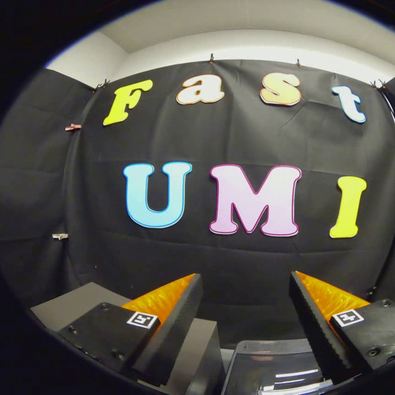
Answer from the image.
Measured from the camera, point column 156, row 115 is 0.783 meters away.
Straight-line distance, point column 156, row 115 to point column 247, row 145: 0.482 meters.
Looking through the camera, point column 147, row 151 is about 0.775 meters away.
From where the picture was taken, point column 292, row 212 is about 0.593 meters away.
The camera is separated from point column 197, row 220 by 0.693 meters.
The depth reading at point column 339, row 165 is 0.547 meters.
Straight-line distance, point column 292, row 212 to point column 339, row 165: 0.310 meters.
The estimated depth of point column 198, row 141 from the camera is 0.713 meters.
